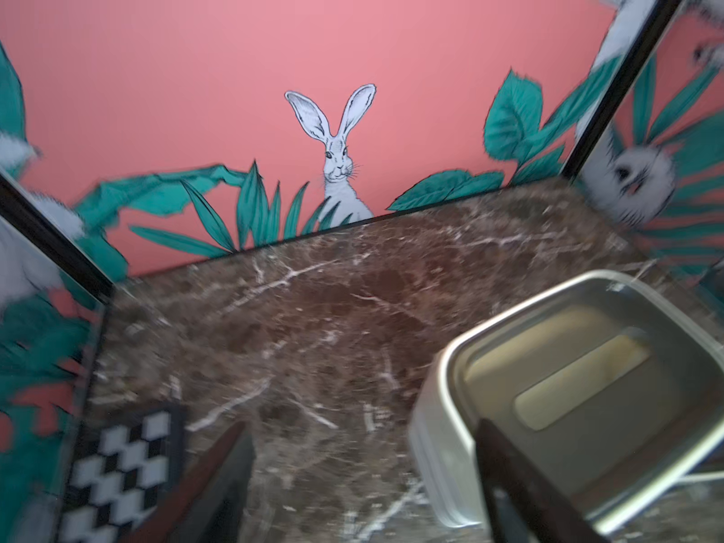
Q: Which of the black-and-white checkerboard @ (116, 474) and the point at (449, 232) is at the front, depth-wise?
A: black-and-white checkerboard @ (116, 474)
